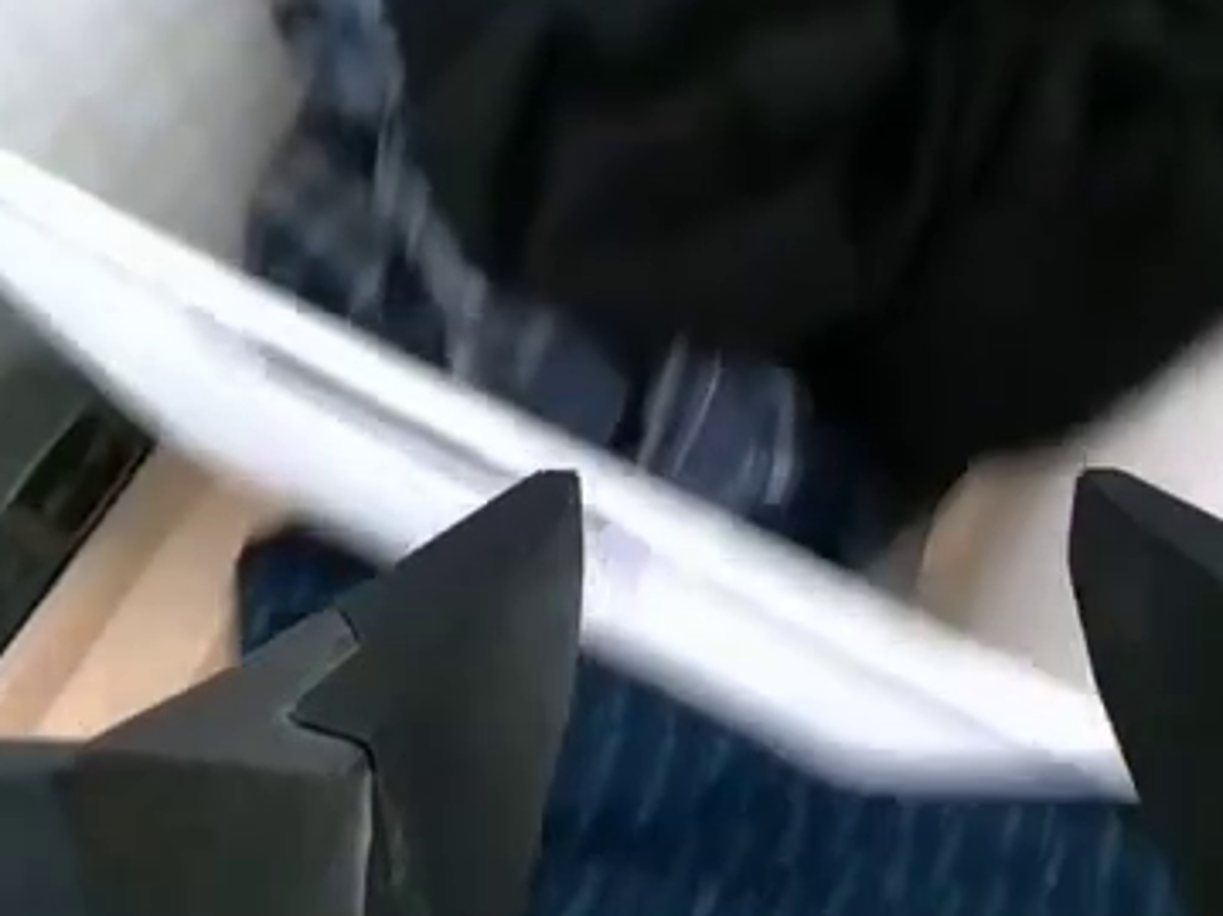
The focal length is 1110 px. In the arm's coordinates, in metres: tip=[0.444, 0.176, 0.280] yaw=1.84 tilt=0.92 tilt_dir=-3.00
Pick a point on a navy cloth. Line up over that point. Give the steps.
Navy cloth: pixel (700, 842)
Going straight down, the gripper lands at: (627, 826)
Error right in the picture ≈ 0.019 m
Error up in the picture ≈ -0.003 m
Picture right, in the arm's axes = (cos(yaw), sin(yaw)) = (cos(1.84), sin(1.84)) = (-0.266, 0.964)
Picture up, in the arm's axes = (-sin(yaw), cos(yaw)) = (-0.964, -0.266)
Move = error right × picture right + error up × picture up = 0.019 × (-0.266, 0.964) + (-0.003) × (-0.964, -0.266) = (-0.002, 0.019) m
Target = tip + move = (0.444, 0.176) + (-0.002, 0.019) = (0.442, 0.195) m
Length of the move = √((-0.002)² + 0.019²) = 0.019 m
Already lined up (within 0.02 m)? 0.019 < 0.02, so yes
